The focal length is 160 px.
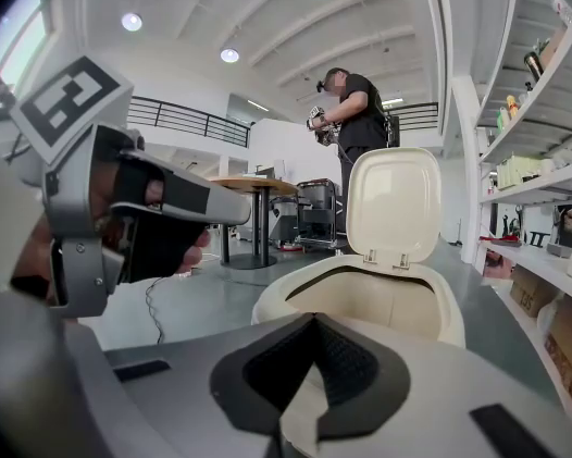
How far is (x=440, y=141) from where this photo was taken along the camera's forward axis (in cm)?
233.2

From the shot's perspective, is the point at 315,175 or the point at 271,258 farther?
the point at 315,175

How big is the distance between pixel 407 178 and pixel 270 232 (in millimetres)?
1971

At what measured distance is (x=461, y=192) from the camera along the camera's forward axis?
2.62m

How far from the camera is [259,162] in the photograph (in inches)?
195.75

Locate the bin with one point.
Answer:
(368, 300)

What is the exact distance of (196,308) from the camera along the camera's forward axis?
79.9 centimetres

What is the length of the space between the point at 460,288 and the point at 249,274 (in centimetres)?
157.2

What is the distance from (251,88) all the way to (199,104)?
2.05 metres

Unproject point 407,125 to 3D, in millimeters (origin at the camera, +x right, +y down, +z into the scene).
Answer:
(2886, -2628, 3016)

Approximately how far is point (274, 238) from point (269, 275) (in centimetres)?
87.0

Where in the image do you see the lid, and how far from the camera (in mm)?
(393, 209), 283 mm

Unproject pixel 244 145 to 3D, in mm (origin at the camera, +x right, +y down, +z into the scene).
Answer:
(-1555, -2986, 5596)

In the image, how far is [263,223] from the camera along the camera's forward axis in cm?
142.4

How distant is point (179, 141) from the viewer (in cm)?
424.9

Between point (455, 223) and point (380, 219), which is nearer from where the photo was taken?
point (380, 219)

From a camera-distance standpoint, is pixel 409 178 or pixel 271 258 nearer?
pixel 409 178

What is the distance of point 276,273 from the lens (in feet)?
4.29

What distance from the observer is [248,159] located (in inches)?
215.27
